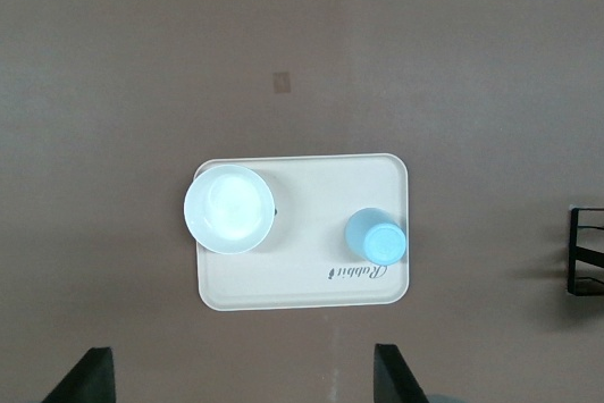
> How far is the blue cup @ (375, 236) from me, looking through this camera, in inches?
Maybe 21.7 in.
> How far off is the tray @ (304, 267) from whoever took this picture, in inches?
25.3 in or so.
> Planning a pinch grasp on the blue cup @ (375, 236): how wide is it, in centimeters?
About 5.9 cm.
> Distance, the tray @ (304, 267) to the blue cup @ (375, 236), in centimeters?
My estimate is 13.4 cm.
